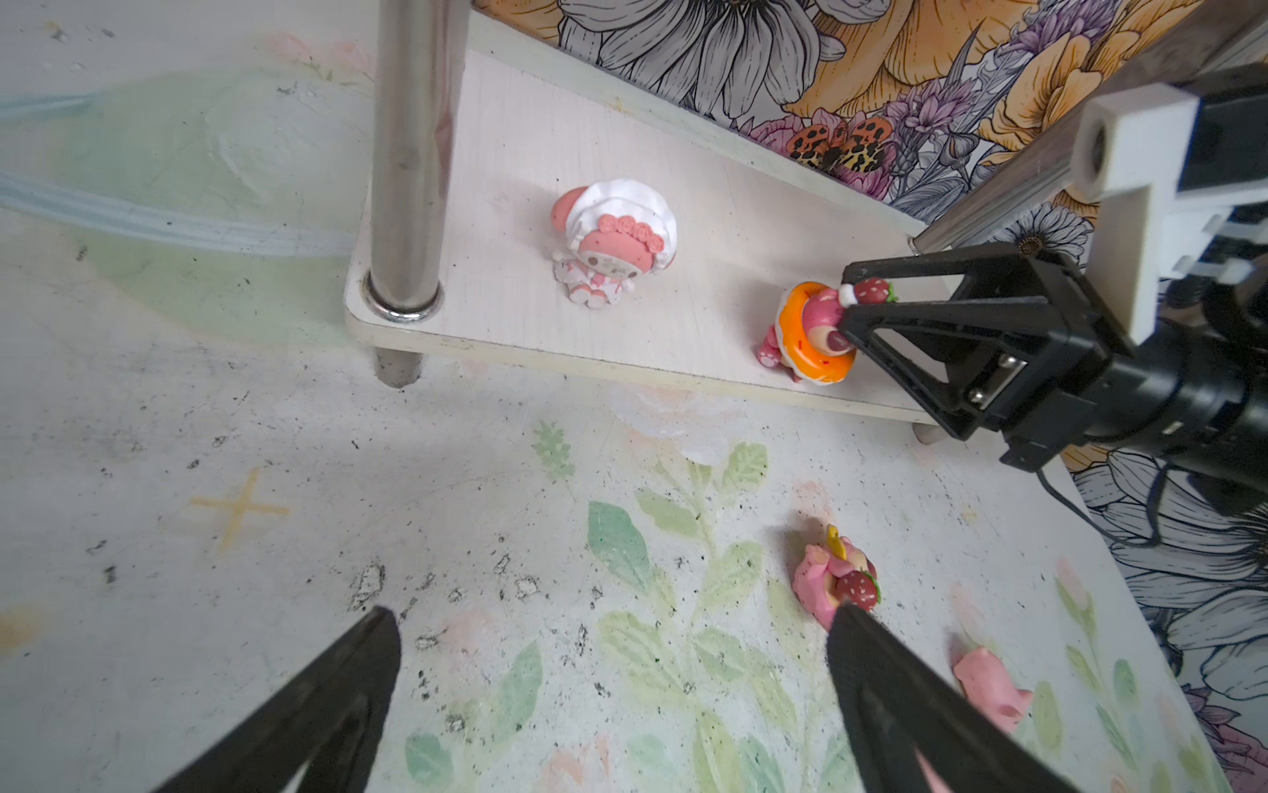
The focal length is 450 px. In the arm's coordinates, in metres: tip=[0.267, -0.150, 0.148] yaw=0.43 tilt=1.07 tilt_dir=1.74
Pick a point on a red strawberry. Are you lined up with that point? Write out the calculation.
Red strawberry: at (856, 587)
Where the gripper would land, going straight down: (482, 659)
Gap right in the image ≈ 0.198 m
Gap up in the image ≈ 0.033 m
Image right, in the arm's axes = (cos(yaw), sin(yaw)) = (cos(0.43), sin(0.43)) = (0.909, 0.417)
Image up, in the arm's axes = (-sin(yaw), cos(yaw)) = (-0.417, 0.909)
Move = gap right × image right + gap up × image up = 0.198 × (0.909, 0.417) + 0.033 × (-0.417, 0.909) = (0.166, 0.113) m
Goal = tip + move = (0.267, -0.150) + (0.166, 0.113) = (0.433, -0.037) m
Length of the move = √(0.166² + 0.113²) = 0.201 m
Lined up (within 0.02 m)? 0.201 ≥ 0.02, so no
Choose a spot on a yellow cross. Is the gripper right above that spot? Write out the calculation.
Yellow cross: at (244, 505)
Where the gripper would land, going straight down: (482, 659)
Gap right in the image ≈ -0.106 m
Gap up in the image ≈ 0.052 m
Image right, in the arm's axes = (cos(yaw), sin(yaw)) = (cos(0.43), sin(0.43)) = (0.909, 0.417)
Image up, in the arm's axes = (-sin(yaw), cos(yaw)) = (-0.417, 0.909)
Move = gap right × image right + gap up × image up = -0.106 × (0.909, 0.417) + 0.052 × (-0.417, 0.909) = (-0.118, 0.003) m
Goal = tip + move = (0.267, -0.150) + (-0.118, 0.003) = (0.149, -0.147) m
Length of the move = √((-0.118)² + 0.003²) = 0.118 m
Lined up (within 0.02 m)? 0.118 ≥ 0.02, so no
